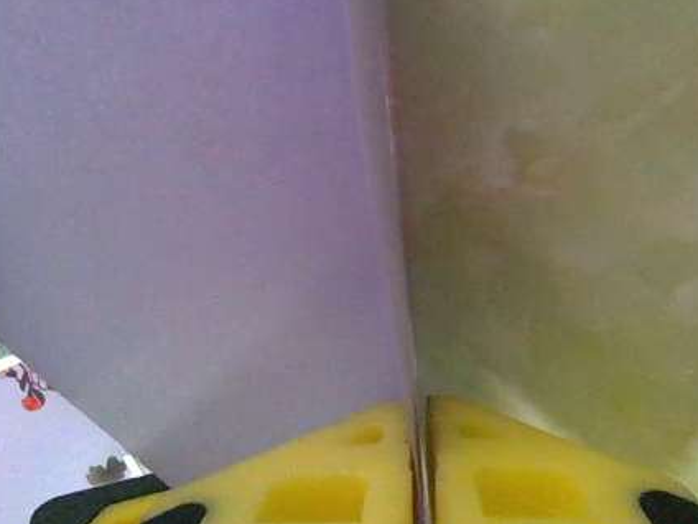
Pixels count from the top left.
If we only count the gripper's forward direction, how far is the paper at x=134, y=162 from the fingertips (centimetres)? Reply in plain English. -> Ignoring sideways offset, the paper at x=134, y=162 is ahead of the fingertips along the tool axis by 3.6 cm.
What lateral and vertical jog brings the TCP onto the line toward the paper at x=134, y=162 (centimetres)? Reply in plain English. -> The gripper is lined up with the paper at x=134, y=162 once it moves 5.1 cm left and 2.6 cm up.
